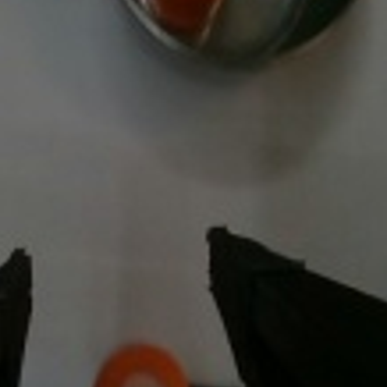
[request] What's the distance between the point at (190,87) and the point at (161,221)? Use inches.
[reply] 2.0 inches
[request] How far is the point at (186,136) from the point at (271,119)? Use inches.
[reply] 1.6 inches
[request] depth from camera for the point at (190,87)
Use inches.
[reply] 10.6 inches
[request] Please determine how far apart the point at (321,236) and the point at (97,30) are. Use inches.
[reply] 5.1 inches
